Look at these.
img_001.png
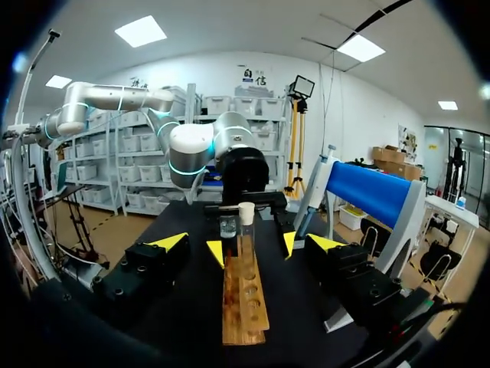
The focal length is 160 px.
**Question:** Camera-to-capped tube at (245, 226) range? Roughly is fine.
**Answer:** ~0.2 metres

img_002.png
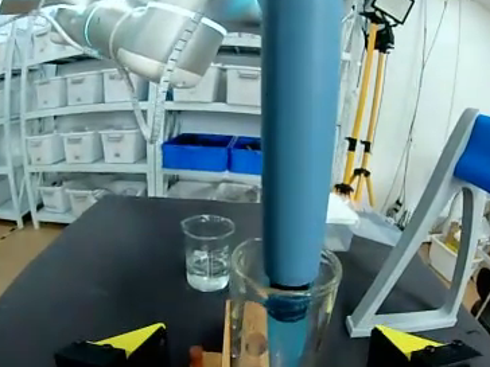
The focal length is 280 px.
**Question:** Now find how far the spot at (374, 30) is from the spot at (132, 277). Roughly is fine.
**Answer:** ~1.7 metres

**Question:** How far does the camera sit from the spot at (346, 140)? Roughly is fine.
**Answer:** ~1.7 metres

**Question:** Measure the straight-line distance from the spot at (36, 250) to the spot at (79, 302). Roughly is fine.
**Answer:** ~1.9 metres

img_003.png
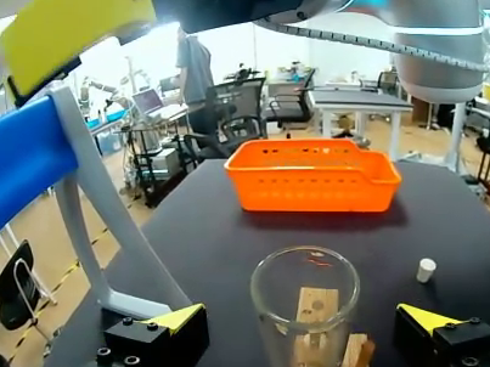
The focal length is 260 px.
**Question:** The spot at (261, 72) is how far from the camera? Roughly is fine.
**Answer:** ~4.6 metres

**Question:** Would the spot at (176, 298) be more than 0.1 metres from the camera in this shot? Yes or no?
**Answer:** yes

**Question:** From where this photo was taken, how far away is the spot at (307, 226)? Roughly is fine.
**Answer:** ~0.4 metres

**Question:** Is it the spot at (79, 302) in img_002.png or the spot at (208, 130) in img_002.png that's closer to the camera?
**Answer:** the spot at (79, 302) in img_002.png

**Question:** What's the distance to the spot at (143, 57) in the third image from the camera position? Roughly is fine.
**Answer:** ~5.1 metres

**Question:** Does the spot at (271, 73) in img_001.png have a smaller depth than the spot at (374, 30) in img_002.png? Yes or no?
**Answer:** no

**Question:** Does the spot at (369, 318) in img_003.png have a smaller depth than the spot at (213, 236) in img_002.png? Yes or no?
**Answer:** yes

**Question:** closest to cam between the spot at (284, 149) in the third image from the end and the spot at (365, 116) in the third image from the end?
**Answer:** the spot at (284, 149) in the third image from the end

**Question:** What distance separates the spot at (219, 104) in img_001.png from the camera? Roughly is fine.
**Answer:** ~1.7 metres

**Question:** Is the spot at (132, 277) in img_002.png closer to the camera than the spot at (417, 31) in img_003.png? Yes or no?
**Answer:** no

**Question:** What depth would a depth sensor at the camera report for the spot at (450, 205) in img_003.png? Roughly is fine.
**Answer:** ~0.4 metres

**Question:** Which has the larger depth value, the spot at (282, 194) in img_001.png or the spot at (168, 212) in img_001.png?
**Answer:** the spot at (168, 212) in img_001.png

